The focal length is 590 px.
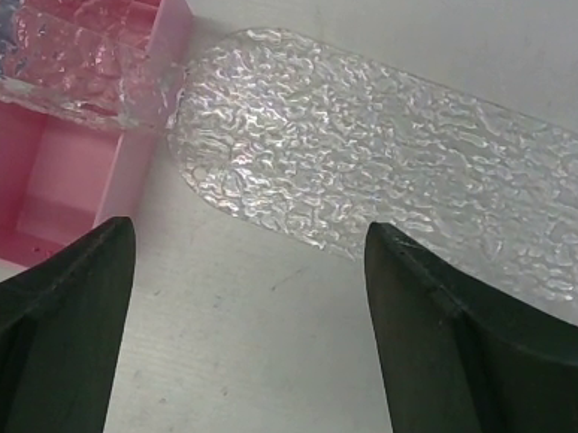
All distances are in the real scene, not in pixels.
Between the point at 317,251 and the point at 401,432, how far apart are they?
0.238 metres

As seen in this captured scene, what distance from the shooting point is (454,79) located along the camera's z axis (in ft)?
1.159

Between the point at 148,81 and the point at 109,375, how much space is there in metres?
0.136

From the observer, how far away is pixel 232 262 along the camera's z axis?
14.14 inches

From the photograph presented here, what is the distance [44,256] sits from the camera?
1.045 ft

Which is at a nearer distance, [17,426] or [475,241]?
[17,426]

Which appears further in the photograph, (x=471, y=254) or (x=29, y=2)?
(x=471, y=254)

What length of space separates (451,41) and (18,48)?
9.92 inches

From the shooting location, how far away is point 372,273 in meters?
0.146

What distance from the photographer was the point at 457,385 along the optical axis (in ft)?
0.285

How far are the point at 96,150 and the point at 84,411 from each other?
0.872 feet

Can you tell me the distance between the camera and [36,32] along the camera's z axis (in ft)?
0.664

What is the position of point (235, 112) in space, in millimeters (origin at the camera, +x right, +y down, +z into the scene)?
(-33, -64, 355)

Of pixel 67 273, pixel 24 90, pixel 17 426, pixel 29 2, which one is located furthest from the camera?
pixel 29 2

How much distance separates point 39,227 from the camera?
35.4cm

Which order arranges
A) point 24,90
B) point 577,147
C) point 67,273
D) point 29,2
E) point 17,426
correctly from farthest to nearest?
point 577,147 > point 29,2 > point 24,90 > point 67,273 > point 17,426

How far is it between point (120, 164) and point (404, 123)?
0.169m

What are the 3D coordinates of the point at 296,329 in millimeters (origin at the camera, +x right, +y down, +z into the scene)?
(4, 67, 360)

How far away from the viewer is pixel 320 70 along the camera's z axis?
35.4 cm

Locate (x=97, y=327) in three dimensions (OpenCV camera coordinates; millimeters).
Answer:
(-38, 22, 118)

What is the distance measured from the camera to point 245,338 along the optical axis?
0.360 metres

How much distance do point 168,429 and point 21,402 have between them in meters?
0.302

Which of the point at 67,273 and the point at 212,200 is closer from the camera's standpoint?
the point at 67,273
